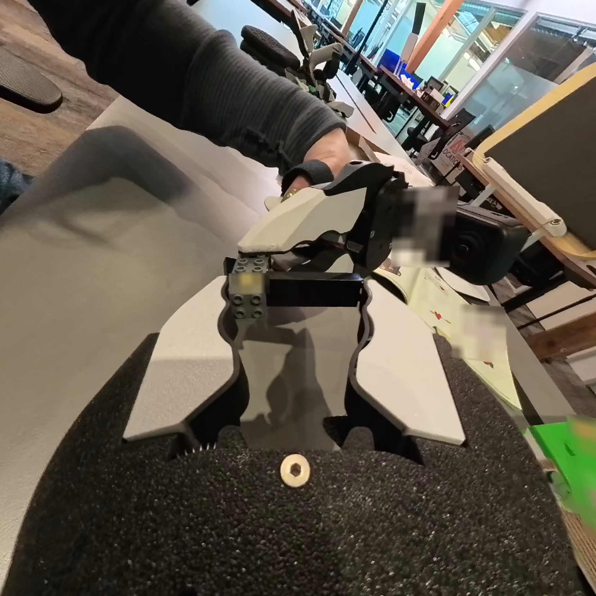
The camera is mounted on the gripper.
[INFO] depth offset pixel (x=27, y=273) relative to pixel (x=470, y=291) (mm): -349
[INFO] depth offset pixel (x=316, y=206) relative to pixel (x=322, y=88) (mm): -535
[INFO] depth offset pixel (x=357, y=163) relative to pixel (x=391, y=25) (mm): -4318
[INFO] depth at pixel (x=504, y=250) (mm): 153
